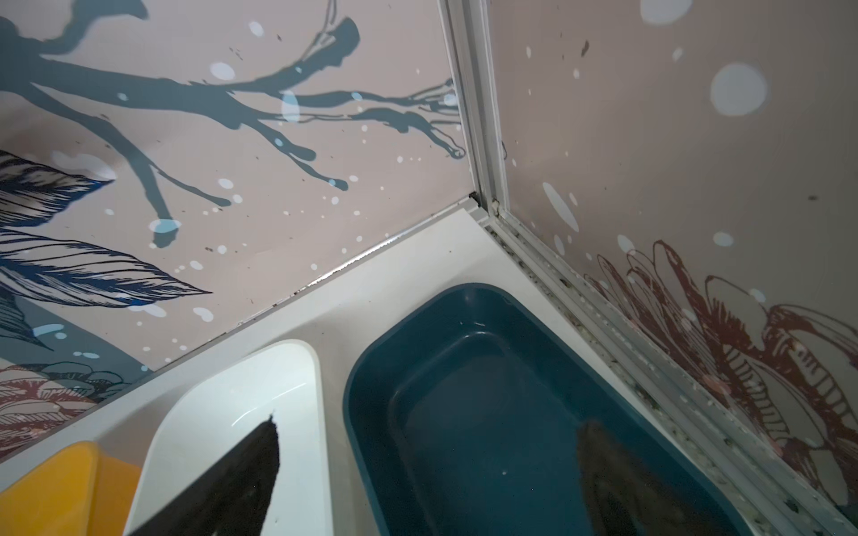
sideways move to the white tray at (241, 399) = 19.4 centimeters to the left.
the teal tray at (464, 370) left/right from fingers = 3.6 centimeters to the right.
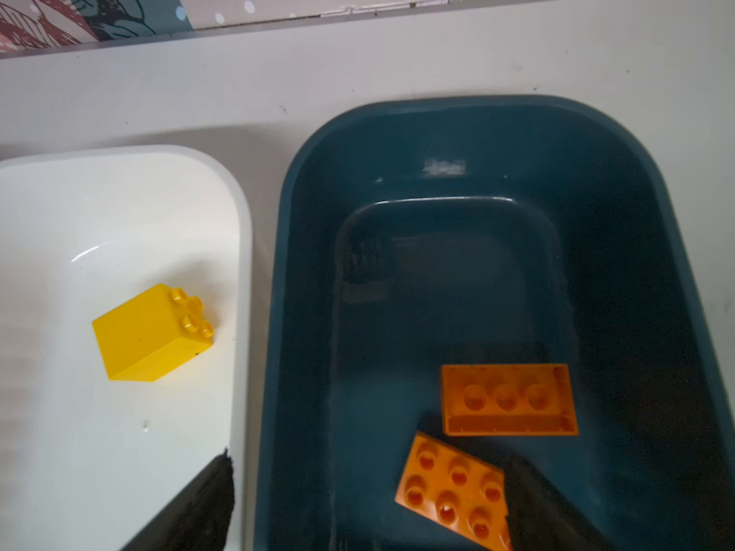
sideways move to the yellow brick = 11.1 centimeters to the left.
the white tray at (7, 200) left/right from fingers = 19.3 centimeters to the left.
